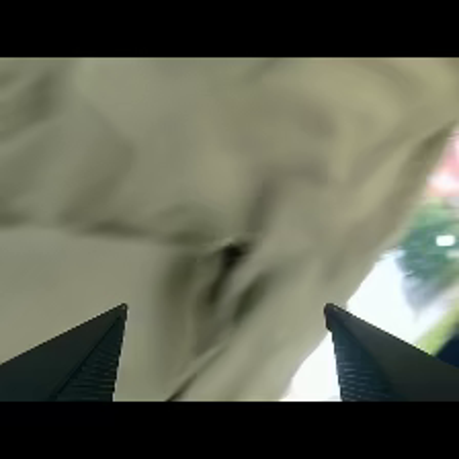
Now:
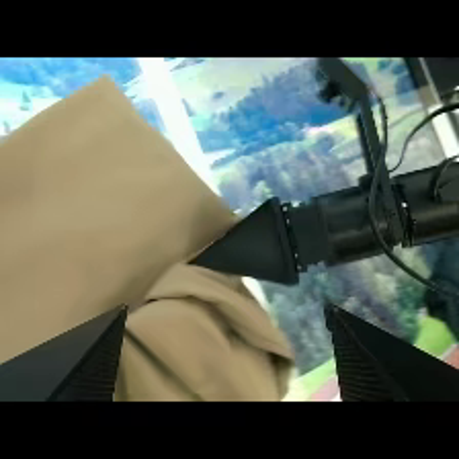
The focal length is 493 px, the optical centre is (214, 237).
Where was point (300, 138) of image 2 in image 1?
out of view
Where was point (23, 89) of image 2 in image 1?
out of view
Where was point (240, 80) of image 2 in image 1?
out of view
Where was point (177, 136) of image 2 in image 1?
out of view
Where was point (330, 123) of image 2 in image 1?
out of view
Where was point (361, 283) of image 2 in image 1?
out of view
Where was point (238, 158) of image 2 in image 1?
out of view
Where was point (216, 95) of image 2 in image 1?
out of view
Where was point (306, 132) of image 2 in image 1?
out of view
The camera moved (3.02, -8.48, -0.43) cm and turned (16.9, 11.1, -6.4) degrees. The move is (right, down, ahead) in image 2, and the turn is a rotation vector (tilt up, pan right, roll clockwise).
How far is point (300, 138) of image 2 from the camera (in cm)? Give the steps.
Match in image 1: out of view, so can't triangulate
Depth by eye ≈ 56.4 cm
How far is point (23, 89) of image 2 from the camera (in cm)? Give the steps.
Match in image 1: out of view, so can't triangulate
Depth by eye ≈ 37.2 cm
